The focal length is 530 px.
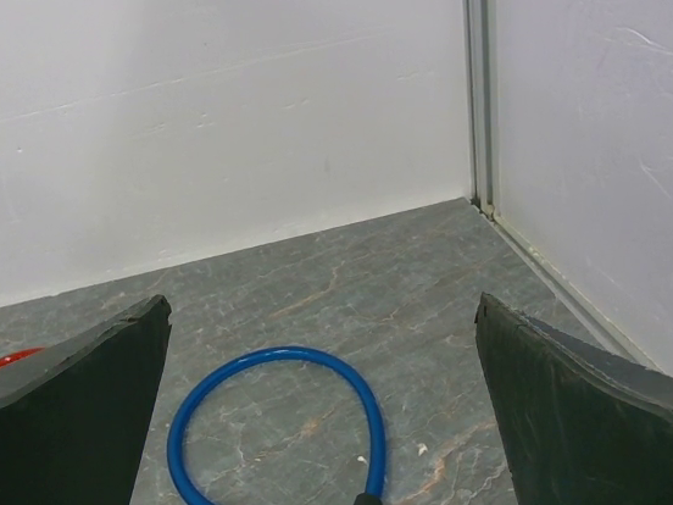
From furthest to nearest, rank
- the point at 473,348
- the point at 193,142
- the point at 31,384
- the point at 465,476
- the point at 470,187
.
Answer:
the point at 470,187
the point at 193,142
the point at 473,348
the point at 465,476
the point at 31,384

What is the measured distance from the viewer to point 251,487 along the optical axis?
40.6 cm

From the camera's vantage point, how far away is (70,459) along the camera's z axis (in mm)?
92

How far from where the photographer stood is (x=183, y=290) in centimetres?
66.3

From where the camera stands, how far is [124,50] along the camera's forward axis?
0.604m

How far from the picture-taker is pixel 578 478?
9.1cm

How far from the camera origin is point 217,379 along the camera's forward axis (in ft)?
1.667

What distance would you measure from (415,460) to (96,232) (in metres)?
0.520

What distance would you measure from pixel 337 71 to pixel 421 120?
13.4 centimetres

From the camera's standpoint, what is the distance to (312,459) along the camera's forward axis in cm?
41.8

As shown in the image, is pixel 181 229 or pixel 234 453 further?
pixel 181 229

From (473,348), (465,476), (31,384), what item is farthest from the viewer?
(473,348)

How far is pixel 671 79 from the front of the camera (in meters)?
0.388

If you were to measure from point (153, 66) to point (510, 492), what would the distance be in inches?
22.55

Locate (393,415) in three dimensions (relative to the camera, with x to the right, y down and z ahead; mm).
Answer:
(47, 136, 442)

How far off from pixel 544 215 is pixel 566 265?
0.217ft

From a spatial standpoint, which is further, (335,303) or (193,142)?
(193,142)

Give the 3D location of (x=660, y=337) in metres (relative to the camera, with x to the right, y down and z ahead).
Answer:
(0.286, 0.075, 0.469)

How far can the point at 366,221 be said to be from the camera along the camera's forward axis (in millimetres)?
734

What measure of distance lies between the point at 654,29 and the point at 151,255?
2.051 ft

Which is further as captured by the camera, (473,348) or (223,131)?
(223,131)

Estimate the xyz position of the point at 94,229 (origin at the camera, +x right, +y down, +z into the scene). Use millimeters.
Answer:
(-326, -31, 699)

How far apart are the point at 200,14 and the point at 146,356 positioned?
57.0 centimetres
